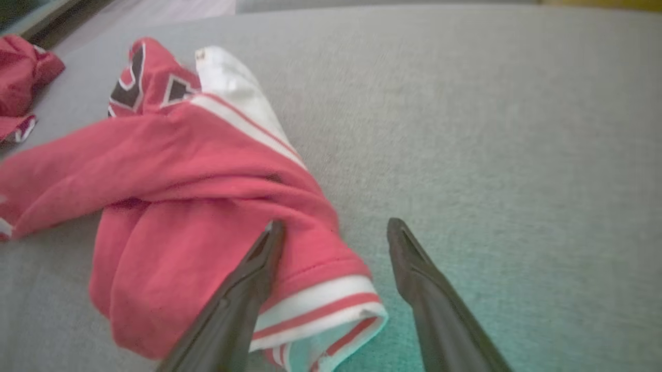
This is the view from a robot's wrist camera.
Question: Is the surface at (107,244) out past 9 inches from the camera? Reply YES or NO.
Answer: NO

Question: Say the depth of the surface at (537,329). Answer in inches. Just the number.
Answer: 4.4

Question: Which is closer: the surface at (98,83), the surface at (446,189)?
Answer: surface at (446,189)

